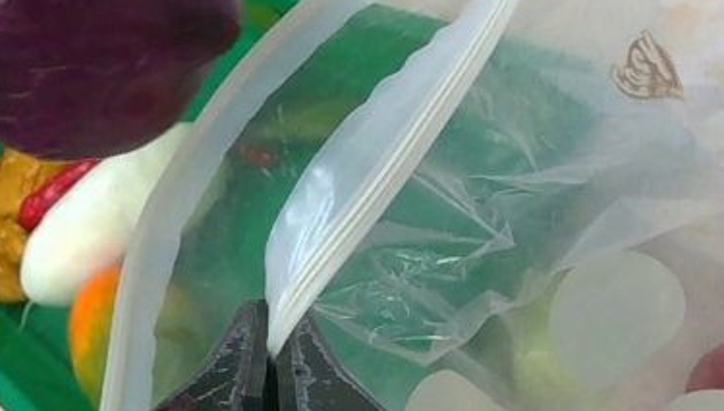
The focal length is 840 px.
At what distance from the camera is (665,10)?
0.391 m

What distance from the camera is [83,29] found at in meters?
0.140

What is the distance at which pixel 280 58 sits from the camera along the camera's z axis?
0.663ft

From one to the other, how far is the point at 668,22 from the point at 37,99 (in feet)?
1.046

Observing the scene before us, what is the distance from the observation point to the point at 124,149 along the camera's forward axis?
0.161 metres

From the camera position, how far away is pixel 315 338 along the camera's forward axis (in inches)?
4.84

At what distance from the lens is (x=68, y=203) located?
0.414 metres

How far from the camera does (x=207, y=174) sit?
19.9cm

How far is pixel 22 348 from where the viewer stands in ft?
1.404

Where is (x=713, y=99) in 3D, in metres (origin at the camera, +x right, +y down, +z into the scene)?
(0.147, -0.045, 0.363)

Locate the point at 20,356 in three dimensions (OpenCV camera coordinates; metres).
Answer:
(-0.178, 0.078, 0.420)

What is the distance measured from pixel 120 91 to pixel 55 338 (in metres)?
0.326

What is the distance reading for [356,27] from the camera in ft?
0.671

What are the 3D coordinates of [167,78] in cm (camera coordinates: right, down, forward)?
(-3.6, -2.3, 15.1)

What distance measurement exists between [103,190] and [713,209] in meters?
0.273
